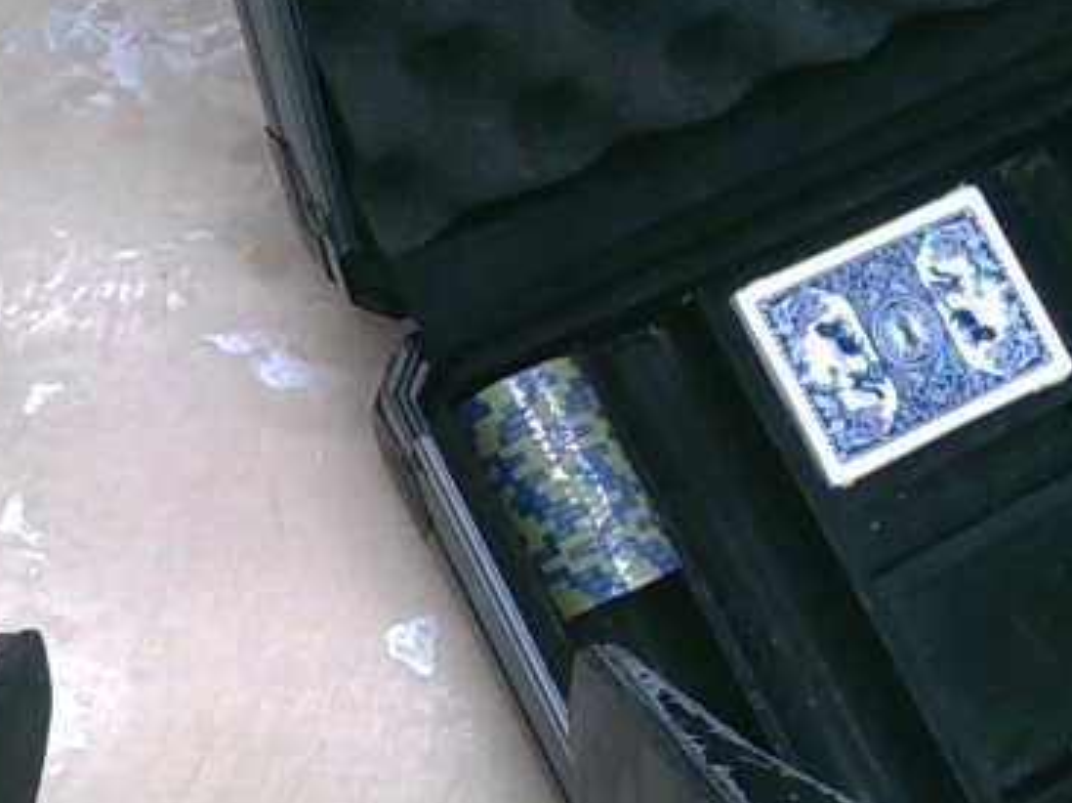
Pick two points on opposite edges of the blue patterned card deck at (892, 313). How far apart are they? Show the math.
Physical size ≈ 6.5 cm
Edge pixels: (856, 237), (951, 433)
Size in the image = √((951 - 856)² + (433 - 237)²) = 218 px
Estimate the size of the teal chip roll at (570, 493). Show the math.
Physical size ≈ 6.6 cm
Edge pixels: (512, 377), (623, 597)
Size in the image = √((623 - 512)² + (597 - 377)²) = 246 px
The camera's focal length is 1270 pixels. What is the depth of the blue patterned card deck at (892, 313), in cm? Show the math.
Depth = focal length · physical size / size in the image = 1270 · 6.5 / 218 = 37.9 cm
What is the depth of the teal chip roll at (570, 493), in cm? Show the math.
Depth = focal length · physical size / size in the image = 1270 · 6.6 / 246 = 34.1 cm
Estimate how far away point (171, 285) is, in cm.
39.1
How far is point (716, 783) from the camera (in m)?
0.097
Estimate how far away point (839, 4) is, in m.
0.362
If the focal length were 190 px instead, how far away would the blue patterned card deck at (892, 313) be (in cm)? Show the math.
Depth = focal length · physical size / size in the image = 190 · 6.5 / 218 = 5.7 cm
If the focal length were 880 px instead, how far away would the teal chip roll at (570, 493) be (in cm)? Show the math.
Depth = focal length · physical size / size in the image = 880 · 6.6 / 246 = 23.6 cm
